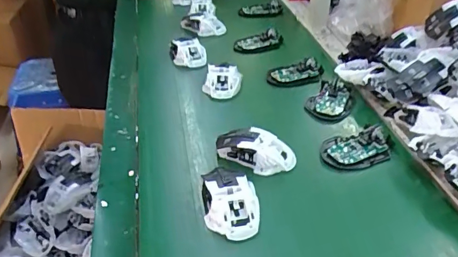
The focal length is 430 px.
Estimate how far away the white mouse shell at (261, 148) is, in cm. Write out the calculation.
Edge pixels: (221, 134), (293, 167)
True span ≈ 11.5 cm
Span in pixels = √((293 − 221)² + (167 − 134)²) = 79 px
Depth = focal length × true span / span in pixels = 430 × 11.5 / 79 = 62.6 cm
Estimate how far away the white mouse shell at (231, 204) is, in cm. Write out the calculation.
Edge pixels: (231, 169), (232, 241)
True span ≈ 9.0 cm
Span in pixels = √((232 − 231)² + (241 − 169)²) = 72 px
Depth = focal length × true span / span in pixels = 430 × 9.0 / 72 = 53.8 cm
